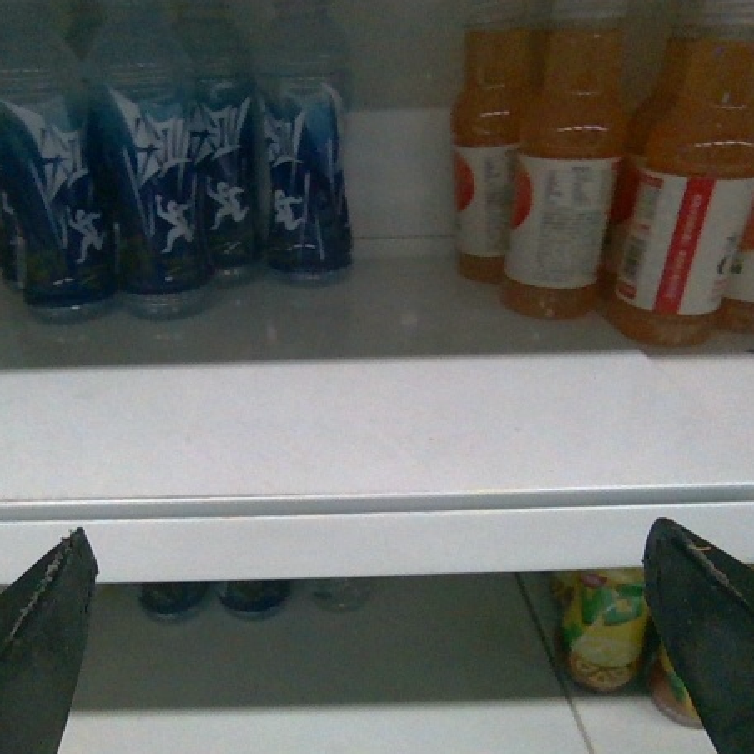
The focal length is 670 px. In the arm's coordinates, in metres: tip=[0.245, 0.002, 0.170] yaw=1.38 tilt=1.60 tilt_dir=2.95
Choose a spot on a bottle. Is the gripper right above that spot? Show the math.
Bottle: pixel (578, 122)
Where the gripper would land: below the picture
Error right in the picture ~ 0.158 m
Error up in the picture ~ 0.356 m
Picture right, in the arm's axes = (cos(yaw), sin(yaw)) = (cos(1.38), sin(1.38)) = (0.190, 0.982)
Picture up, in the arm's axes = (-sin(yaw), cos(yaw)) = (-0.982, 0.190)
Move = error right * picture right + error up * picture up = 0.158 * (0.190, 0.982) + 0.356 * (-0.982, 0.190) = (-0.320, 0.223) m
New position = tip + move = (0.245, 0.002) + (-0.320, 0.223) = (-0.075, 0.225) m
Distance to move = sqrt((-0.320)**2 + 0.223**2) = 0.390 m
Lined up (within 0.02 m)? 0.390 >= 0.02, so no
